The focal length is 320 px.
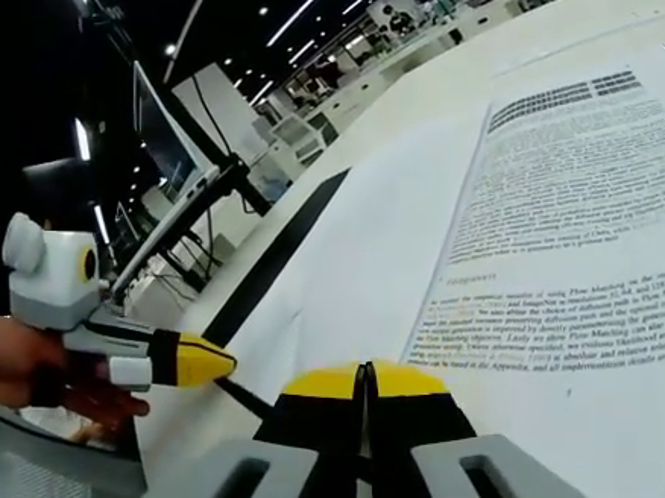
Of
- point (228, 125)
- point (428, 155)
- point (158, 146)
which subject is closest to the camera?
point (428, 155)

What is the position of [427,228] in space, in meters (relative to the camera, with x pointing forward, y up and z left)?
(0.182, 0.012, -0.055)

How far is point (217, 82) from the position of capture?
14.185 ft

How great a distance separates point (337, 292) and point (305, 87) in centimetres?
545.8

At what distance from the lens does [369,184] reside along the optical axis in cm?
32.4

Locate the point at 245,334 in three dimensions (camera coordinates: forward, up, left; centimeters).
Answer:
(25.4, -7.2, 7.3)

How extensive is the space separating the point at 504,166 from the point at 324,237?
17.5 cm

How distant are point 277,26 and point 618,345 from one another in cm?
595.2

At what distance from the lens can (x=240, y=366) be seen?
8.64 inches

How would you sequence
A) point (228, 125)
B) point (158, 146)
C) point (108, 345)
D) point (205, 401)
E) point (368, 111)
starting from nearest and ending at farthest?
point (108, 345)
point (205, 401)
point (158, 146)
point (368, 111)
point (228, 125)

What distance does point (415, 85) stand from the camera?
65.3cm

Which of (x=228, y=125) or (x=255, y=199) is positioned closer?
(x=255, y=199)

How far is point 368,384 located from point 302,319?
0.108 m

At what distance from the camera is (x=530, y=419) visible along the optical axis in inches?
2.66

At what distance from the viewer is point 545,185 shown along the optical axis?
130 millimetres

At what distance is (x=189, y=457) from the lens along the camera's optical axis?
0.180m

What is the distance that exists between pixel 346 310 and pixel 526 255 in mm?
100

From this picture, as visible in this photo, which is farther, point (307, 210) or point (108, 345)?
point (307, 210)

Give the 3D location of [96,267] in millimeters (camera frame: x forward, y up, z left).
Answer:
(207, -19, 190)

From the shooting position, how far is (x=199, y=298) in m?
0.485

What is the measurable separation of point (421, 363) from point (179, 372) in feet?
0.556

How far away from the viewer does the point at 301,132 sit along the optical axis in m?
3.191

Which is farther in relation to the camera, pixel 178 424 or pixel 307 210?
pixel 307 210
